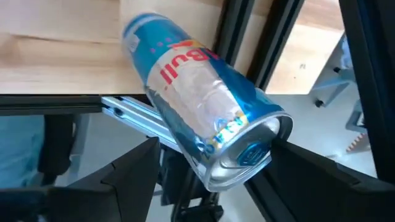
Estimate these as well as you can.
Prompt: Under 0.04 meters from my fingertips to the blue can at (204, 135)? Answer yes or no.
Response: yes

